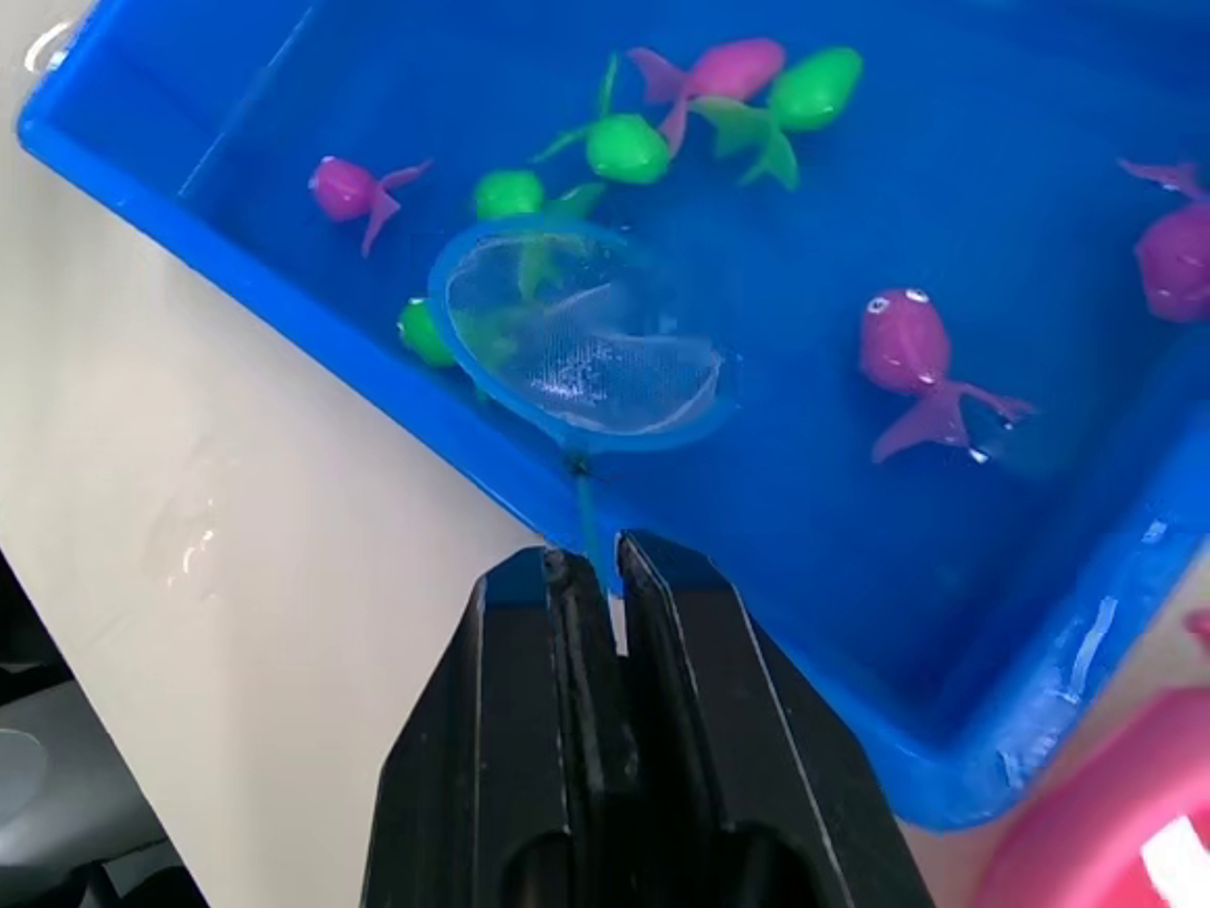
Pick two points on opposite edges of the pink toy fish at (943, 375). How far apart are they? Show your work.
Physical size: about 3.3 cm
Edges: (930, 298), (955, 445)
Size in pixels = sqrt((955 - 930)^2 + (445 - 298)^2) = 149 px
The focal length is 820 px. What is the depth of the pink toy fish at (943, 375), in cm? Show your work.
Depth = focal length * physical size / size in pixels = 820 * 3.3 / 149 = 18.2 cm
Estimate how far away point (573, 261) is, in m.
0.190
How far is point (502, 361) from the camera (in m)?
0.171
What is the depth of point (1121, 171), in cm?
17.6
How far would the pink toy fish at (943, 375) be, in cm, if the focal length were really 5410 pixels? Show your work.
Depth = focal length * physical size / size in pixels = 5410 * 3.3 / 149 = 119.8 cm
